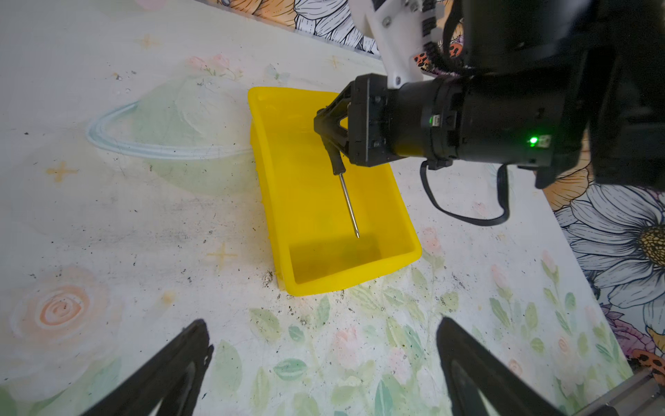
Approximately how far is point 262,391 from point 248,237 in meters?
0.154

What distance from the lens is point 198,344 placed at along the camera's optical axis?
0.087m

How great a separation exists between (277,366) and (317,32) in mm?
599

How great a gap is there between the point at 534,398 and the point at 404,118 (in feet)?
0.523

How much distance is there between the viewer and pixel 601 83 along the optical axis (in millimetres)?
114

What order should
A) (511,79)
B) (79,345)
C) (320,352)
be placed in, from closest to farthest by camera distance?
(511,79) → (79,345) → (320,352)

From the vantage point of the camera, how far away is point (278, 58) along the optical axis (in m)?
0.441

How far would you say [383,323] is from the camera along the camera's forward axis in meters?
0.319

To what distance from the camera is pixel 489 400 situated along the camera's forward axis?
6.8 centimetres

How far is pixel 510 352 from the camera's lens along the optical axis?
0.382 metres

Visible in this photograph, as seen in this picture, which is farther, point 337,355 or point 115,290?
point 337,355

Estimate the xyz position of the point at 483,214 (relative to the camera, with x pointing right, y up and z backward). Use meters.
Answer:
(0.335, -0.028, -0.493)

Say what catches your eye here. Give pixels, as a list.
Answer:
- bin [264, 187]

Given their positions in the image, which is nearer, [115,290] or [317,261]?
[115,290]

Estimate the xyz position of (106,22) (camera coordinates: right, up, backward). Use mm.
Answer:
(-317, 242, -338)

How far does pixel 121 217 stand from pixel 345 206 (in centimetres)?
27.5

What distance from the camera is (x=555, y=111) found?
0.119 metres

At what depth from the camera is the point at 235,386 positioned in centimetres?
23.6
